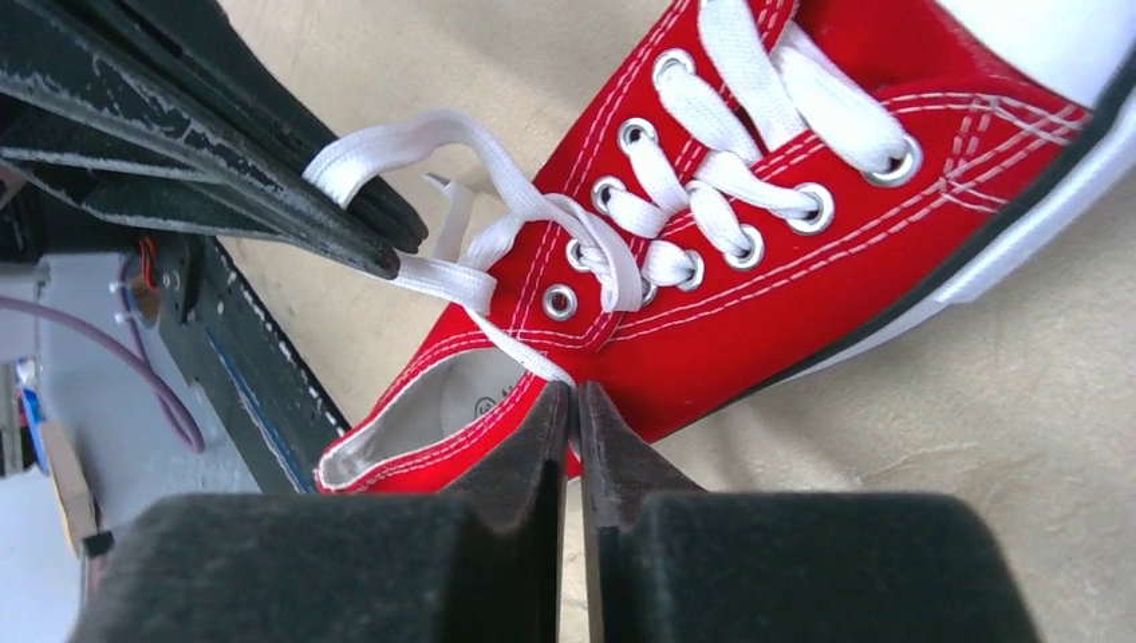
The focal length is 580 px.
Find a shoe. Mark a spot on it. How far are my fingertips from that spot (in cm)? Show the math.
Where the fingertips would meet: pixel (572, 391), depth ~ 15.0 cm
Shoe: pixel (829, 154), depth ~ 10.7 cm
Ahead = object depth - fingertip depth = 10.7 - 15.0 = -4.3 cm
Right of the fingertips ~ 4.8 cm
Down from the fingertips ~ -4.8 cm
Straight-line distance = sqrt(ahead**2 + right**2 + down**2) = sqrt((-4.3)**2 + 4.8**2 + (-4.8)**2) = 8.0 cm
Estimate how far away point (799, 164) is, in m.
0.112
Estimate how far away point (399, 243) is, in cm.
12.4
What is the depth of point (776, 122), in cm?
11.5
